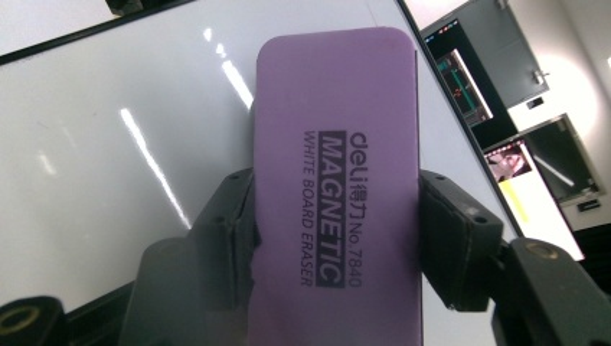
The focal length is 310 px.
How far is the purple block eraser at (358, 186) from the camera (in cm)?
8.4
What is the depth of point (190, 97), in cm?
12.0
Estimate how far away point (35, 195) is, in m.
0.106
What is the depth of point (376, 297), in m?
0.084
